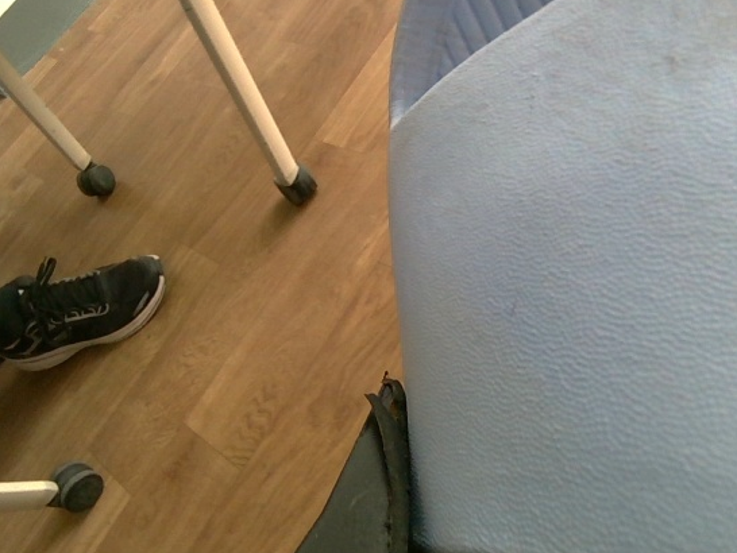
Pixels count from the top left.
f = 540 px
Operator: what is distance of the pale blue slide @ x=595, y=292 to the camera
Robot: Roughly 60 mm.
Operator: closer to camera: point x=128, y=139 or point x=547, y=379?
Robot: Point x=547, y=379.
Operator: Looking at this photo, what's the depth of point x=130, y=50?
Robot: Roughly 1137 mm.
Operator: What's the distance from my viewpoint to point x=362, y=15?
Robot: Roughly 919 mm.
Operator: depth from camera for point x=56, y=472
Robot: Roughly 691 mm.
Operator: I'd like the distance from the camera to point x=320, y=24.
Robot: Roughly 948 mm.
